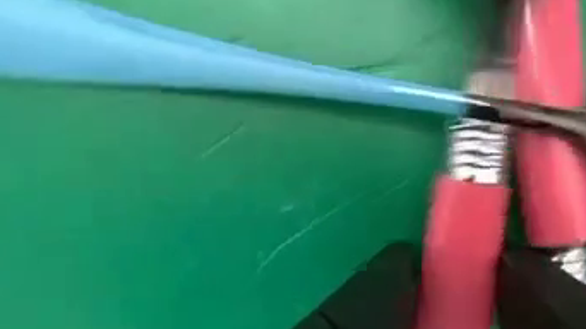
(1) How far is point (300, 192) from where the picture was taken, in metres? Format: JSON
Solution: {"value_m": 0.113}
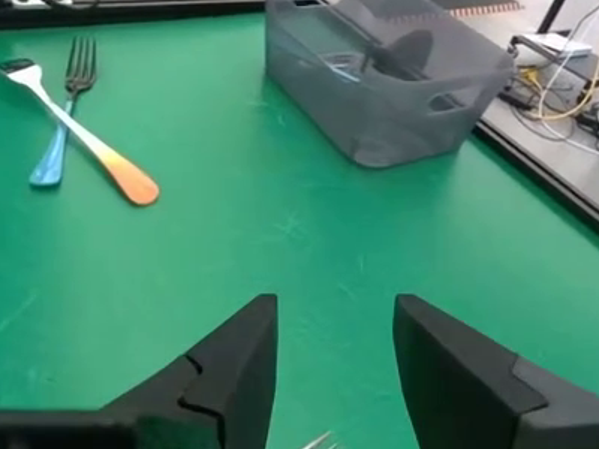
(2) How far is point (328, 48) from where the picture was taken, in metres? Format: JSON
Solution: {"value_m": 0.466}
